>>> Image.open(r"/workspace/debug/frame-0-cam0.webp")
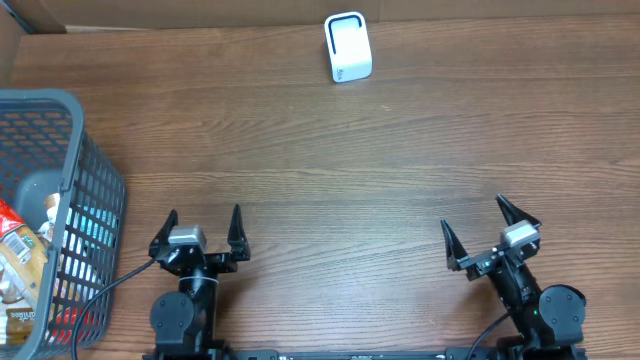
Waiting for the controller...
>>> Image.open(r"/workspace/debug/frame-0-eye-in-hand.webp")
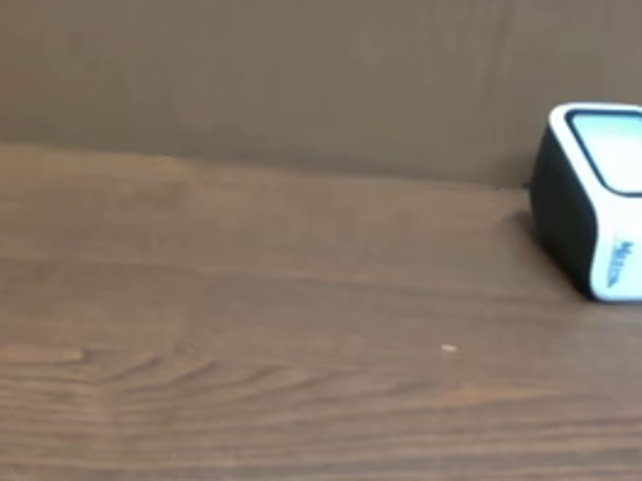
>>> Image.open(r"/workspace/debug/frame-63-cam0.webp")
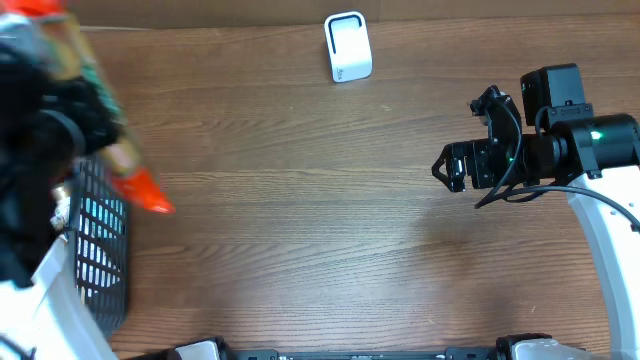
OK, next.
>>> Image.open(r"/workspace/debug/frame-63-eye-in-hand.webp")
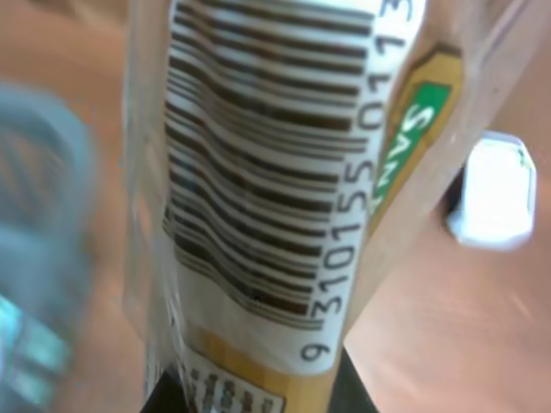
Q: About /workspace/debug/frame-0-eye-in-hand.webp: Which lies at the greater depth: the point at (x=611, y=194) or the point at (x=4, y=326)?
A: the point at (x=611, y=194)
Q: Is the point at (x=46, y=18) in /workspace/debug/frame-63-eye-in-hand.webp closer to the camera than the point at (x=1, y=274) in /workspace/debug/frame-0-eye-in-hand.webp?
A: no
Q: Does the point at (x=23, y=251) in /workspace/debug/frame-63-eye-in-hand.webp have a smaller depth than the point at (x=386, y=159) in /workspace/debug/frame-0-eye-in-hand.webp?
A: yes
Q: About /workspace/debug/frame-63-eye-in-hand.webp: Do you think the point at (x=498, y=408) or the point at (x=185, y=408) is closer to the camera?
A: the point at (x=185, y=408)
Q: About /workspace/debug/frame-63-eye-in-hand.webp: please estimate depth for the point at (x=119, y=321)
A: roughly 20.5 in
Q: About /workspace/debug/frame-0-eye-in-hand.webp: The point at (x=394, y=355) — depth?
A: roughly 17.5 in
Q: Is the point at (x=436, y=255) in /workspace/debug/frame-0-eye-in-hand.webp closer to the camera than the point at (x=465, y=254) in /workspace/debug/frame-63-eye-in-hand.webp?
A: yes
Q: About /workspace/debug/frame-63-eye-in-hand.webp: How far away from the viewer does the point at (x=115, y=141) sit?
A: roughly 24.3 in
